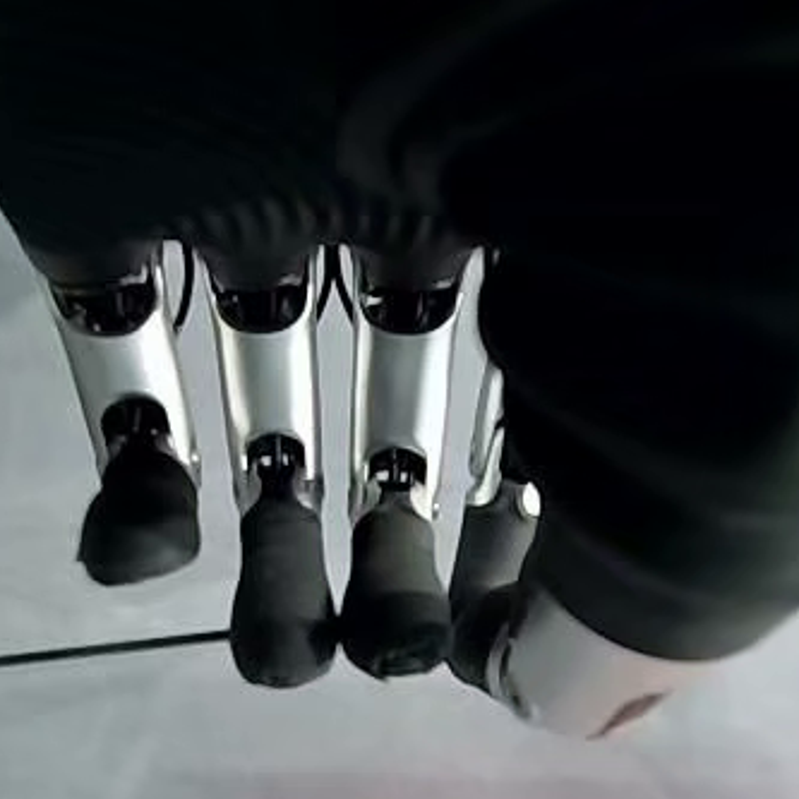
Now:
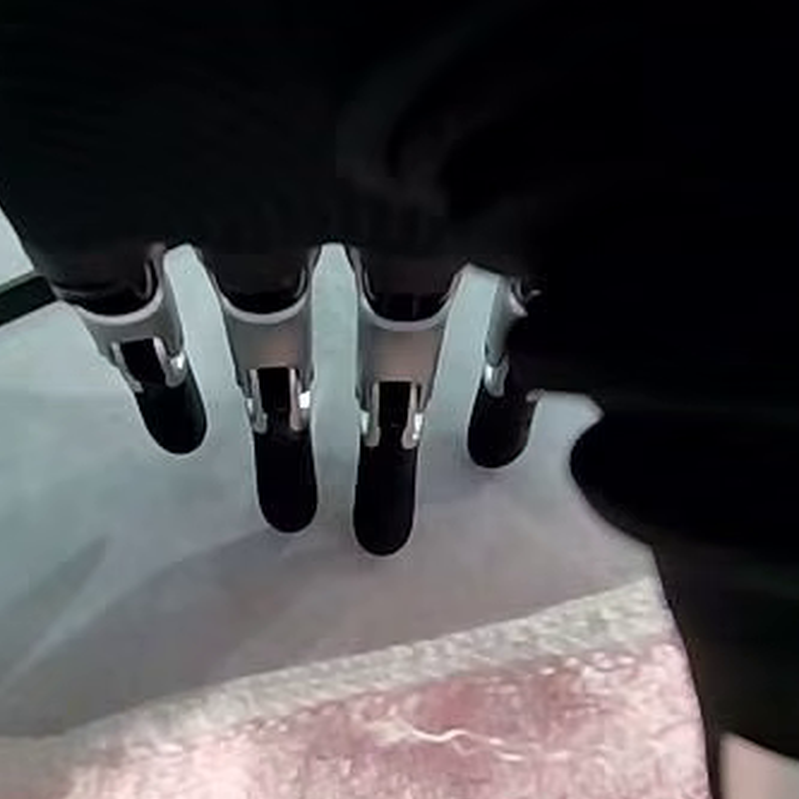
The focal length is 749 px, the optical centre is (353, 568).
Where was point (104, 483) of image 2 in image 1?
hidden
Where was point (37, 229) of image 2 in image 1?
on the gripper
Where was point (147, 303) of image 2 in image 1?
on the gripper
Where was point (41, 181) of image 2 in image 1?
on the gripper
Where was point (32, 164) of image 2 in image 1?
on the gripper
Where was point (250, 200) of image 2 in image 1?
on the gripper
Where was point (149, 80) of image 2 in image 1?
on the gripper
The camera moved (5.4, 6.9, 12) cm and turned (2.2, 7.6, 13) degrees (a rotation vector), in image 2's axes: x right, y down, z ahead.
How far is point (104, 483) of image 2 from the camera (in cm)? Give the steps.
Same point in image 1: hidden, so can't triangulate
Depth: about 18.6 cm
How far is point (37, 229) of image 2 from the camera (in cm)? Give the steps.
Same point in image 1: it moves with the camera, so can't triangulate
Depth: about 8.2 cm
